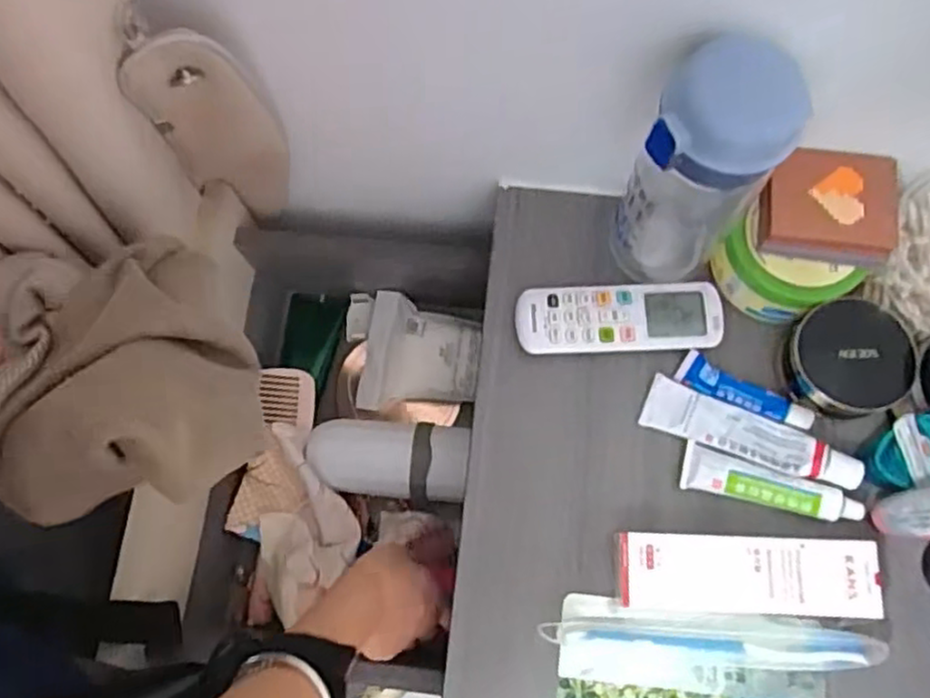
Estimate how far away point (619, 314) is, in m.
0.502
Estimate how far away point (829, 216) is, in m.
0.459
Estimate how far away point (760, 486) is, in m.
0.471
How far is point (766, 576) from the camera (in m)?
0.446
